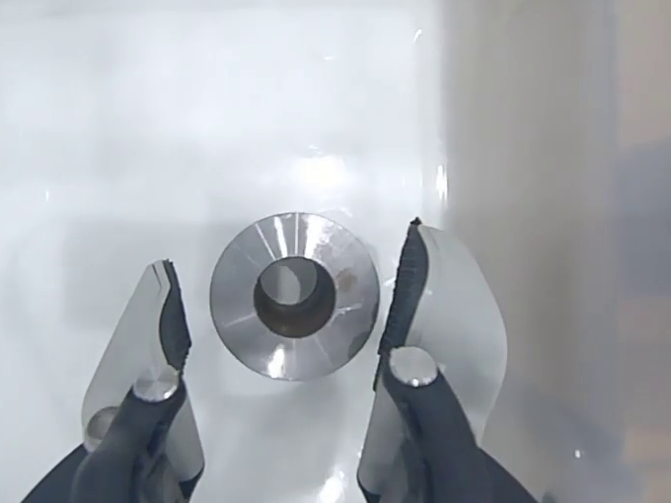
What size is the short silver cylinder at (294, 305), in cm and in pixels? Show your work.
Actual size ~ 3.8 cm
Edges: (294, 212), (294, 380)
Apparent size = 380 - 212 = 168 px
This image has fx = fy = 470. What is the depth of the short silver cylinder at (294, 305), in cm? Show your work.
Distance = focal length * actual size / apparent size = 470 * 3.8 / 168 = 10.6 cm
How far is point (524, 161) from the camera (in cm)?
12.1
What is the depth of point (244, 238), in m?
0.11
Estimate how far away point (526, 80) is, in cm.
11.8
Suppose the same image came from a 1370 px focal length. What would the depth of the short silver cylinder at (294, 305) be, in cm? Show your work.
Distance = focal length * actual size / apparent size = 1370 * 3.8 / 168 = 31.0 cm
